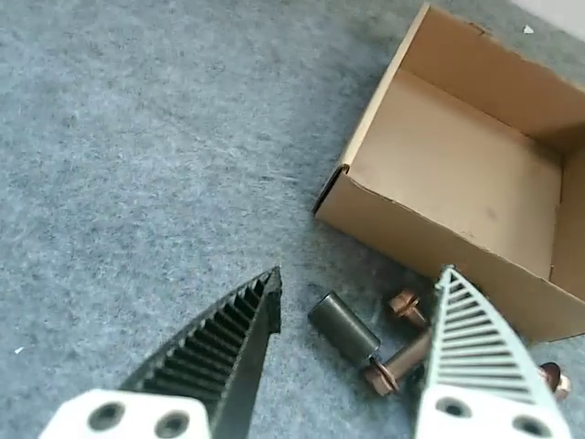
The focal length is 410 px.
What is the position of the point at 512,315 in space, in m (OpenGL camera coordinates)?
(0.117, -0.052, -0.222)

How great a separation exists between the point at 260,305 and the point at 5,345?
0.12m

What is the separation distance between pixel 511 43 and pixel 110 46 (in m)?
0.32

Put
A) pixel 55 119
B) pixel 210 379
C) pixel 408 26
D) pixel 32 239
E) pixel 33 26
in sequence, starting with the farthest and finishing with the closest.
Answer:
pixel 408 26 > pixel 33 26 > pixel 55 119 > pixel 32 239 > pixel 210 379

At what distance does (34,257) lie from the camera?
0.610 feet

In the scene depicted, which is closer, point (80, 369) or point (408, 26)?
point (80, 369)

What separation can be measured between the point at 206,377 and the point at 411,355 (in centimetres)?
13.1

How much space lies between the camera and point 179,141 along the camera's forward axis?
231 mm

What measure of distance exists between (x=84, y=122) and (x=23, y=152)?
0.03m

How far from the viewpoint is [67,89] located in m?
0.23

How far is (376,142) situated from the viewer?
26.3 cm

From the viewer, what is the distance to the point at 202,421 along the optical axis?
7.4 cm

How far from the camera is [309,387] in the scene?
19.1 centimetres

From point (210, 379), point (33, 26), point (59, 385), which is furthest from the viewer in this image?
point (33, 26)

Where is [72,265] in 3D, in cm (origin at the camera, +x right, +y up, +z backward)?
(-10.0, -2.1, -18.9)

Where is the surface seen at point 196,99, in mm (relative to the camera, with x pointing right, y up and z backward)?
(-58, 71, -247)

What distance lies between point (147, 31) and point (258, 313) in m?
0.22

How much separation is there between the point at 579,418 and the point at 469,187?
0.14 m

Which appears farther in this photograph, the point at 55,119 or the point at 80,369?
the point at 55,119

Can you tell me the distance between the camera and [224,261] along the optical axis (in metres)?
0.21

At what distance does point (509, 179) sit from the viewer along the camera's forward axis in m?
0.28

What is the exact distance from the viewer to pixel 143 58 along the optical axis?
0.822 feet
